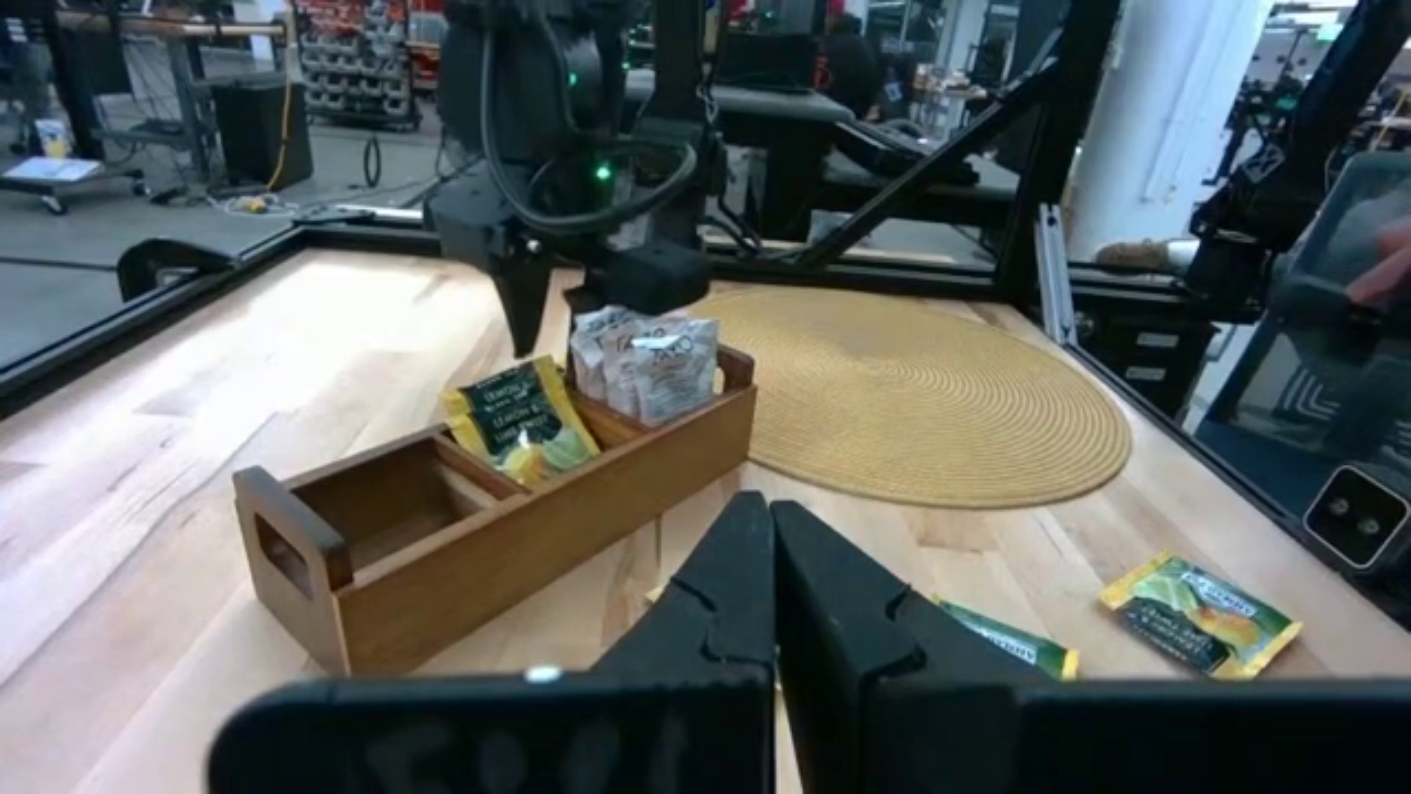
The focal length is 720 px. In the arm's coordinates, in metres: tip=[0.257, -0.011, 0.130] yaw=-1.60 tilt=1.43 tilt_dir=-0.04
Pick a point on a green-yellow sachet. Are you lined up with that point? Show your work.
Green-yellow sachet: pixel (519, 420)
Where the gripper would land if lowered straight down: below the picture
Error right in the picture ~ -0.094 m
Error up in the picture ~ 0.213 m
Picture right, in the arm's axes = (cos(yaw), sin(yaw)) = (cos(-1.60), sin(-1.60)) = (-0.029, -1.000)
Picture up, in the arm's axes = (-sin(yaw), cos(yaw)) = (1.000, -0.029)
Move = error right * picture right + error up * picture up = -0.094 * (-0.029, -1.000) + 0.213 * (1.000, -0.029) = (0.216, 0.088) m
New position = tip + move = (0.257, -0.011) + (0.216, 0.088) = (0.473, 0.077) m
Length of the move = sqrt(0.216**2 + 0.088**2) = 0.233 m
Lined up (within 0.02 m)? 0.233 >= 0.02, so no
